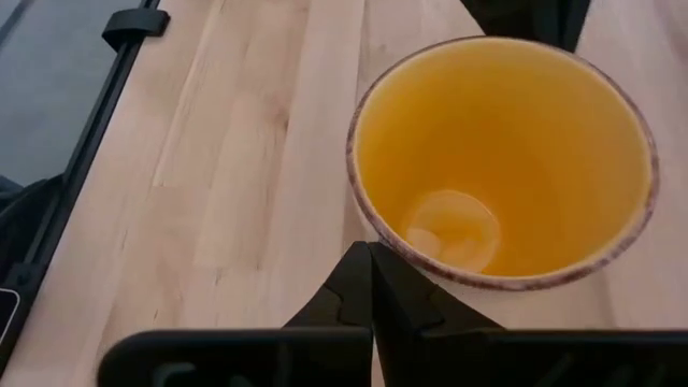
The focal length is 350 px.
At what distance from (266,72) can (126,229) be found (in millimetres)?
130

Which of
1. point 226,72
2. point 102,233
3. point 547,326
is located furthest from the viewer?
point 226,72

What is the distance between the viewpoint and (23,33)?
0.916 ft

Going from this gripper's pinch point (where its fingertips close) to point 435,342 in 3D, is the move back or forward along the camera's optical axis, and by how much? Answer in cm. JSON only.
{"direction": "back", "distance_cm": 5.4}

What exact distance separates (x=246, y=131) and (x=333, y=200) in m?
0.07

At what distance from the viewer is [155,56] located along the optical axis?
0.822 ft

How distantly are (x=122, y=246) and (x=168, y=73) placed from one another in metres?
0.12

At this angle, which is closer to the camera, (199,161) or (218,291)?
(218,291)

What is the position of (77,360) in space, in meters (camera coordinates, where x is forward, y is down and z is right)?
(0.177, 0.084, -0.134)

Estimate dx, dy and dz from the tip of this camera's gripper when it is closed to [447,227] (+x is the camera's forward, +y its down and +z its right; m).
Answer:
(0.048, -0.004, 0.037)

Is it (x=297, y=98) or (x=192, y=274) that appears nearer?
(x=192, y=274)

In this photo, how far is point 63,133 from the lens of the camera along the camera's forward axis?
233 millimetres

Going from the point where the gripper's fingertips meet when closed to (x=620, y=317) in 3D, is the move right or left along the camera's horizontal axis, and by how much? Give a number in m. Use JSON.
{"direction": "right", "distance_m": 0.116}

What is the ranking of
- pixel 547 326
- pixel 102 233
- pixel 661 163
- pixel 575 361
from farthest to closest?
pixel 102 233, pixel 661 163, pixel 547 326, pixel 575 361

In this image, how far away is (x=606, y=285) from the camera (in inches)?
6.38

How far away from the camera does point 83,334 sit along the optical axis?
181 mm

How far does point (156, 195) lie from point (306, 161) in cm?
9.2

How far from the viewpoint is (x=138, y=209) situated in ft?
0.67

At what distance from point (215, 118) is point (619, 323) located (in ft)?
0.79

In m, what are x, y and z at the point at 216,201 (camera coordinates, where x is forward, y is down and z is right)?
(0.201, 0.004, -0.072)

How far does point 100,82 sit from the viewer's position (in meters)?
0.25

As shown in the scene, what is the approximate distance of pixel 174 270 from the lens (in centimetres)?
18.9

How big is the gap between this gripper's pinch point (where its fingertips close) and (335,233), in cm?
7.8

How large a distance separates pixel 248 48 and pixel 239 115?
5.5cm

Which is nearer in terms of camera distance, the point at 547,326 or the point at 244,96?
the point at 547,326

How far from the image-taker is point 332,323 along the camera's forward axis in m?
0.06

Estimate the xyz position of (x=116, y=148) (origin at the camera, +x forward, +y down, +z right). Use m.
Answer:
(0.224, -0.030, -0.145)
